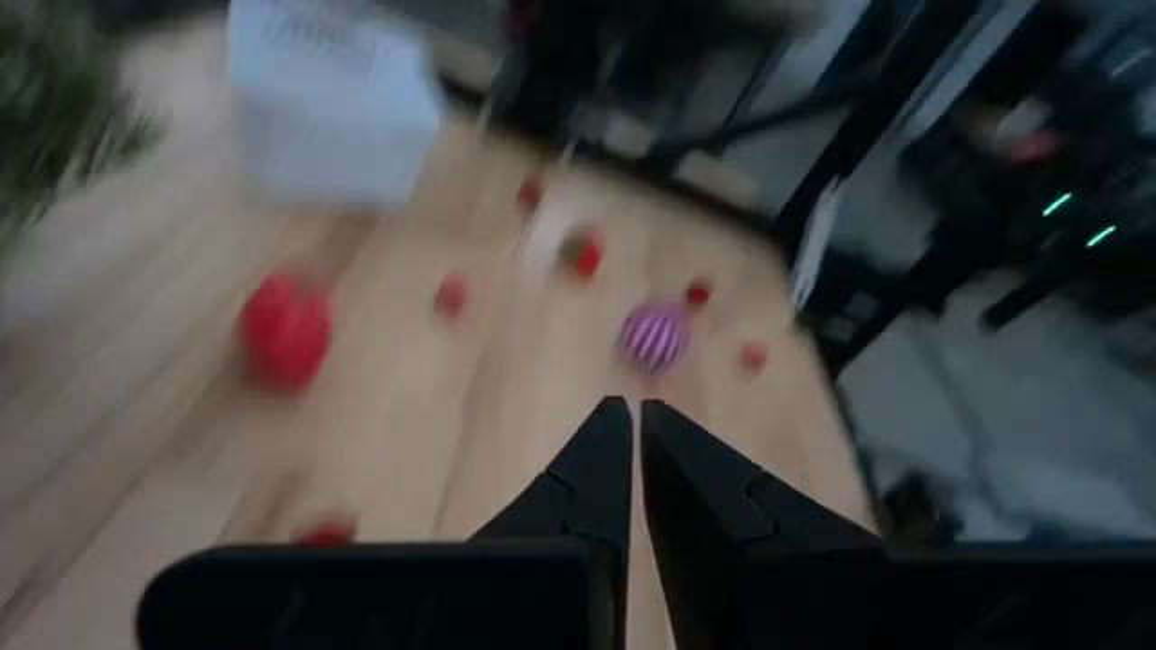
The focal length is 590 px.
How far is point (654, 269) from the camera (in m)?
0.611
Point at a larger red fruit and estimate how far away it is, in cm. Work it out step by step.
Pixel: (286, 307)
Edge pixels: (285, 271), (285, 387)
Size in the image = 387 - 271 = 116 px
Actual size ≈ 6.6 cm
Depth = focal length × actual size / size in the image = 590 × 6.6 / 116 = 33.6 cm
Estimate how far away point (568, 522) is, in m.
0.063
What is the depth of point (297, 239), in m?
0.426
